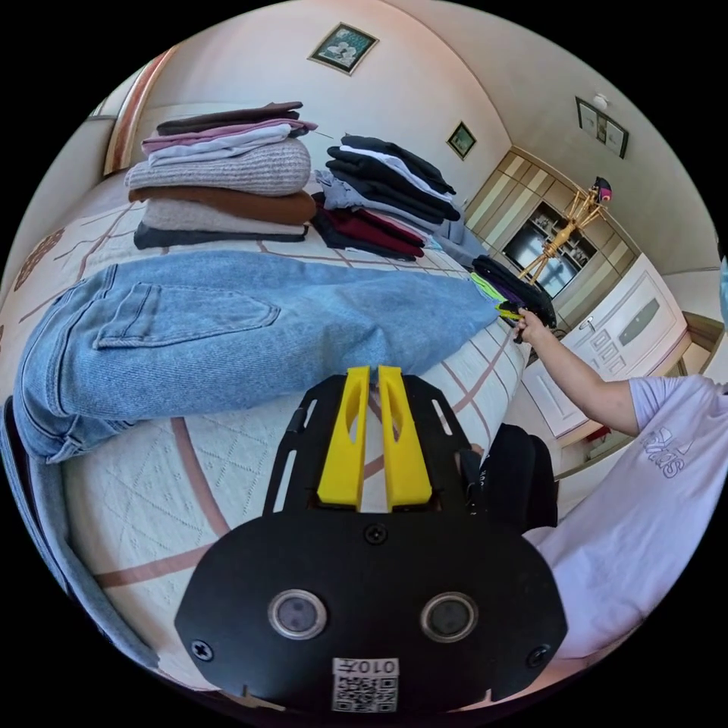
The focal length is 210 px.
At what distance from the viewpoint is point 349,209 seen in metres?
0.542

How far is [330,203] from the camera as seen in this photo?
49.7 cm

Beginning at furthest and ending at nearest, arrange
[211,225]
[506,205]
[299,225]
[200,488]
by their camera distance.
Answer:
[506,205] → [299,225] → [211,225] → [200,488]

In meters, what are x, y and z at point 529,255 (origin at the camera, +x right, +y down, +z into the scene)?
(3.294, -2.328, 3.139)

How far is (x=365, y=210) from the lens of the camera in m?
0.546

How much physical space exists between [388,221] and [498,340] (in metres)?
0.629

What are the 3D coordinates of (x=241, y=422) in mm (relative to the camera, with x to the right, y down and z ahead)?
(-141, 58, 212)

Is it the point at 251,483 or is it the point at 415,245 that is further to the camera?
the point at 415,245

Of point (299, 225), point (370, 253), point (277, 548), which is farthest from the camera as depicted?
point (370, 253)

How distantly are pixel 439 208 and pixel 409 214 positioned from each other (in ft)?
0.433

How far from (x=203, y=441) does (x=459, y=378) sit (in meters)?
0.484

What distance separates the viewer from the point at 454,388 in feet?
1.405

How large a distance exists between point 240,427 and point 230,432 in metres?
0.013

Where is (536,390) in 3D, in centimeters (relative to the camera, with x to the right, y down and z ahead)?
(245.9, 27.9, 248.4)

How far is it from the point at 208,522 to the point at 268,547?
181 millimetres

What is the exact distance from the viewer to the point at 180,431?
0.553 feet

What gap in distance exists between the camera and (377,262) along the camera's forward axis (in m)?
0.678

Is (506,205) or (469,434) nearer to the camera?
(469,434)

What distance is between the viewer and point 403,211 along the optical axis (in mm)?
568

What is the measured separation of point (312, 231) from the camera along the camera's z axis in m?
0.623

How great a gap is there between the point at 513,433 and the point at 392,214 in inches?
31.29

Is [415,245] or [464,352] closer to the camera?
[464,352]

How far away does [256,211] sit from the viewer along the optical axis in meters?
0.376
